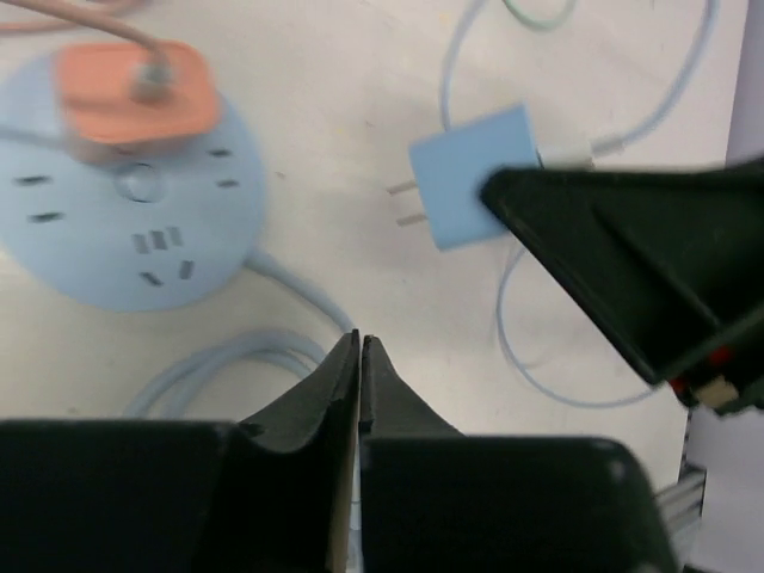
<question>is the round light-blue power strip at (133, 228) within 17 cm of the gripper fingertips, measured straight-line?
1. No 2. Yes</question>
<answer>2.</answer>
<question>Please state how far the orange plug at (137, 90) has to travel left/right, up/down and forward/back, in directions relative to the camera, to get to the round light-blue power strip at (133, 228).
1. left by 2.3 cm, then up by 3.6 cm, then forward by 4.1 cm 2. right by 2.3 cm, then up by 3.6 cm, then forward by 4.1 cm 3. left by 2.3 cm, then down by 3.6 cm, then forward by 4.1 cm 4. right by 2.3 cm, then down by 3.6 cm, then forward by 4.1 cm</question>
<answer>3.</answer>
